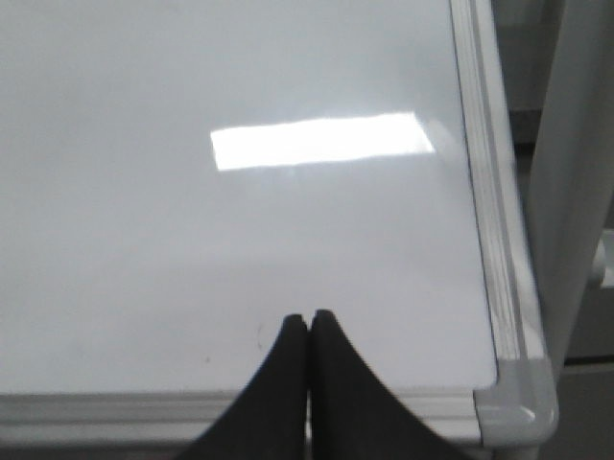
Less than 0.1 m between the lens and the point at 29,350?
No.

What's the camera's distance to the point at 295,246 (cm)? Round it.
21

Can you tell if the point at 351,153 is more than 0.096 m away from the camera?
Yes.

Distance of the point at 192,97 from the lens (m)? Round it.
0.24

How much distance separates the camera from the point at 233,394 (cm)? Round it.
19

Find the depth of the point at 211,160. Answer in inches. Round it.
9

